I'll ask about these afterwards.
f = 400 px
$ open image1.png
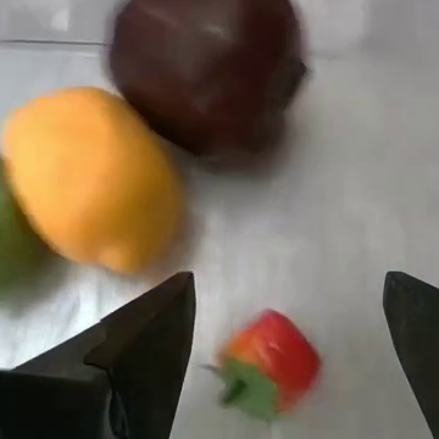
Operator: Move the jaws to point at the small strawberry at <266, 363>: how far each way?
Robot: left: 0.2 inches; down: 1.1 inches
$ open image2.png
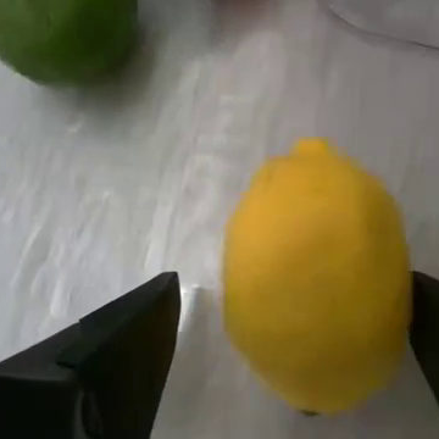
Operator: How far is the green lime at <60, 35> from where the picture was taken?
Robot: 4.8 inches
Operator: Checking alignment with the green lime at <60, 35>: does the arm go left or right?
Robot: left
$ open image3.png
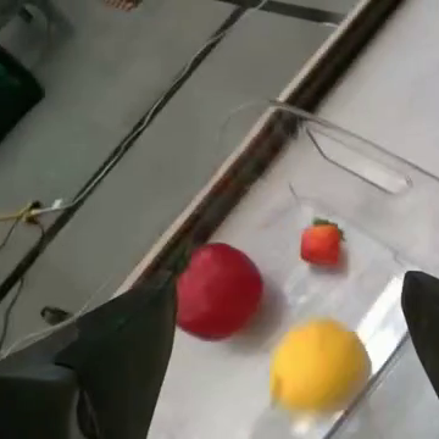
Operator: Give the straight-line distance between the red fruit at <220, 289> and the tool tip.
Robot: 7.2 inches
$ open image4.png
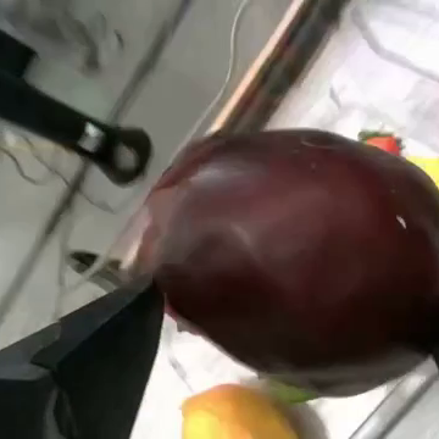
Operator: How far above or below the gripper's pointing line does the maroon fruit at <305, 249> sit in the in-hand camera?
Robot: up: 1.0 inches
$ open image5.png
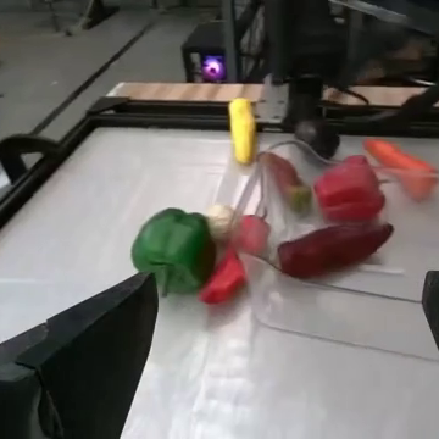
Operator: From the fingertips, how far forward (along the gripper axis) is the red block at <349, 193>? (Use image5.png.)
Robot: 13.1 inches
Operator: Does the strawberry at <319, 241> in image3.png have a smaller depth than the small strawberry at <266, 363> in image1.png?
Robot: no
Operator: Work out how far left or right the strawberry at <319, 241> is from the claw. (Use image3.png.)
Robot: right: 1.6 inches
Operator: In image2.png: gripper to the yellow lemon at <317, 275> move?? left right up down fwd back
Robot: right: 0.1 inches; up: 0.7 inches; back: 0.9 inches
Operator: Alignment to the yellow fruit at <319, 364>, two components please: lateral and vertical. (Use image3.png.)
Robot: right: 1.2 inches; down: 4.4 inches
